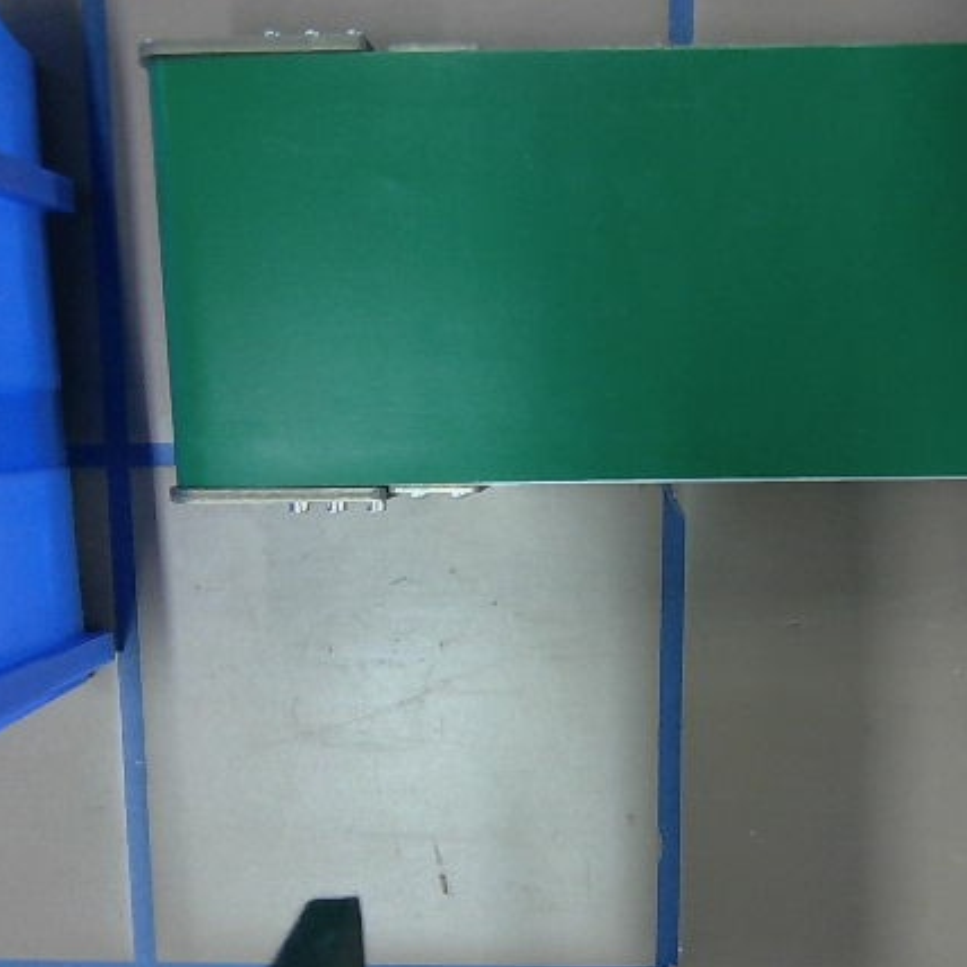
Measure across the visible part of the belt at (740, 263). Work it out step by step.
Actual size: about 14.9 cm
Opposite edges: (738, 51), (743, 478)
Size in pixels = sqrt((743 - 738)^2 + (478 - 51)^2) = 427 px
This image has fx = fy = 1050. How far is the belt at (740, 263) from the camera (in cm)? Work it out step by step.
Depth = focal length * actual size / size in pixels = 1050 * 14.9 / 427 = 36.6 cm
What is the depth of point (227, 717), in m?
0.469
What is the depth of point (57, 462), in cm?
43.9
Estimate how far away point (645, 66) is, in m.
0.364
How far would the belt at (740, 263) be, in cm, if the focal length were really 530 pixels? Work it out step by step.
Depth = focal length * actual size / size in pixels = 530 * 14.9 / 427 = 18.5 cm
